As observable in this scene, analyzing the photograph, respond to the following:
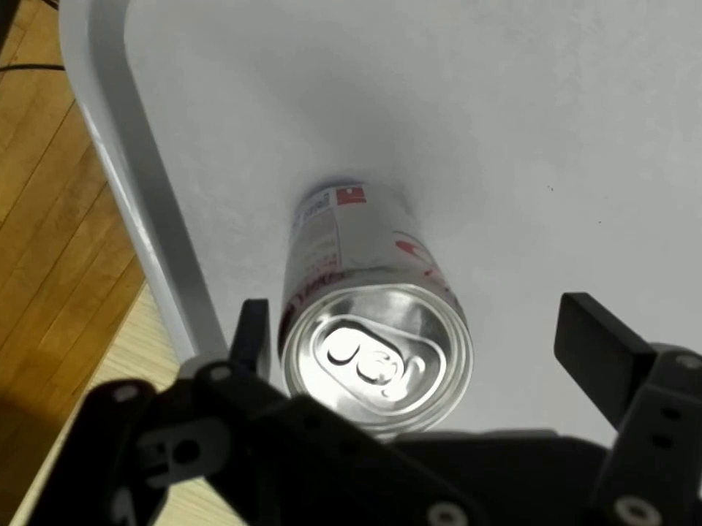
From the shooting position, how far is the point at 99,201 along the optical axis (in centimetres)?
97.5

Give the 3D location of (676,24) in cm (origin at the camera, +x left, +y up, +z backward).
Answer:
(-12.9, 9.5, -22.2)

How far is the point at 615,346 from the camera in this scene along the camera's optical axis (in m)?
0.133

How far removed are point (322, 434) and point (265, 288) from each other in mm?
173

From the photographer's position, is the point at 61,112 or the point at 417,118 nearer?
the point at 417,118

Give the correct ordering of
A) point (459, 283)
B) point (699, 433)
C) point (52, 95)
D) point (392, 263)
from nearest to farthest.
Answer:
point (699, 433), point (392, 263), point (459, 283), point (52, 95)

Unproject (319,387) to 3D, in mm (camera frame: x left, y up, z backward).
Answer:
(9, -36, -154)

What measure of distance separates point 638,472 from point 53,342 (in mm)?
1207

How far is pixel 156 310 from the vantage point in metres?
0.258

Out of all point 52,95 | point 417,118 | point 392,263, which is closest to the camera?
point 392,263

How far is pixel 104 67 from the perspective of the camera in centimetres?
20.5

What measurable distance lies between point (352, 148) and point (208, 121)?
0.063 meters

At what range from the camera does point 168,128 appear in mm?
225

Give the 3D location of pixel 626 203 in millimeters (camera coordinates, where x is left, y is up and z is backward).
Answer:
(-123, 27, -249)

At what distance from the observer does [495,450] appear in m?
0.093

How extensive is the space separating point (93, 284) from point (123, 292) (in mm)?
59

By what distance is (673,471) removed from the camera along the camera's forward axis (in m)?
0.079

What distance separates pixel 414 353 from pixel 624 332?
52 mm

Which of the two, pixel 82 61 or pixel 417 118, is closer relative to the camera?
pixel 82 61

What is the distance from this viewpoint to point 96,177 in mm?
960

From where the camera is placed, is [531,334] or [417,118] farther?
[531,334]

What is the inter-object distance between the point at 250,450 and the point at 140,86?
0.178m

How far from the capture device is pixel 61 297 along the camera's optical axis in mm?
1043
